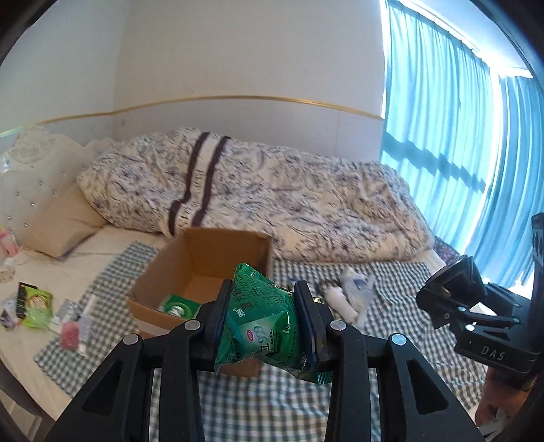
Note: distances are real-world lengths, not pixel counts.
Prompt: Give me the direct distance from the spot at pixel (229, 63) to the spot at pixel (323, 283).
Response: 1.412 meters or so.

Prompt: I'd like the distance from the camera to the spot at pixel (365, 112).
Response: 1.121 meters from the camera.

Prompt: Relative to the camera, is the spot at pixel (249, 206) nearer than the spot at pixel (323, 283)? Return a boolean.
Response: False

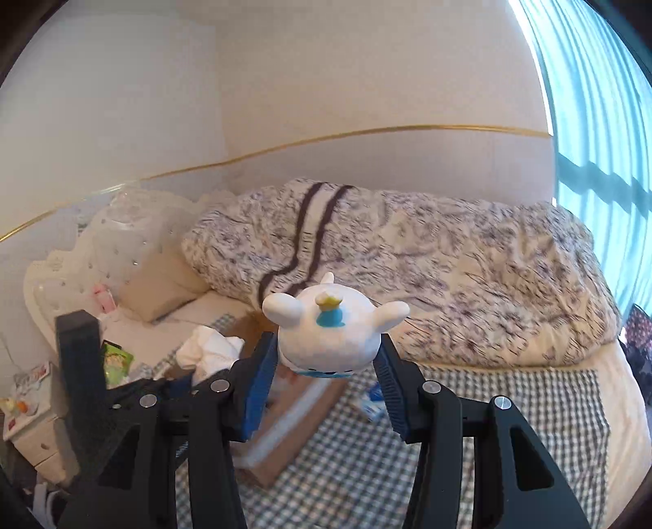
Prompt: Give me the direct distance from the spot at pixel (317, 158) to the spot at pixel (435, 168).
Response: 0.659 meters or so.

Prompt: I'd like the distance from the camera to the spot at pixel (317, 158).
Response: 1.335 meters from the camera.

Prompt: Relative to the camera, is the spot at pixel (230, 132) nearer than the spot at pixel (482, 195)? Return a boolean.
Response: False

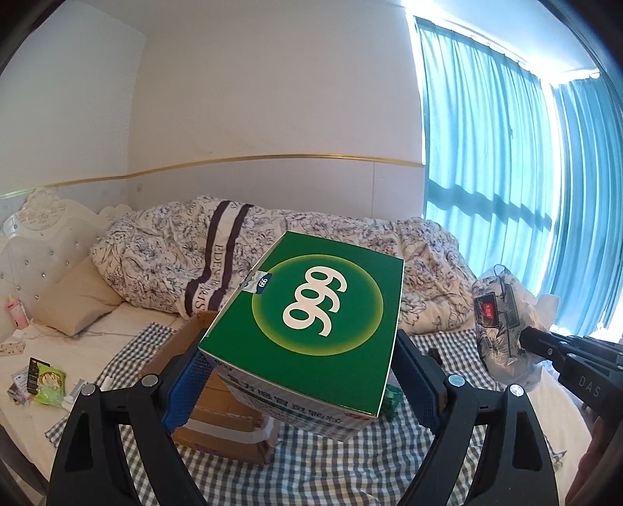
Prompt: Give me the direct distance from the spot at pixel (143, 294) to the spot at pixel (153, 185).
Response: 1.061 meters or so.

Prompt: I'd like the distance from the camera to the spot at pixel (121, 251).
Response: 0.762 meters from the camera.

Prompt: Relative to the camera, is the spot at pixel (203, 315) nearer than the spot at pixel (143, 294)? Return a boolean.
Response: True

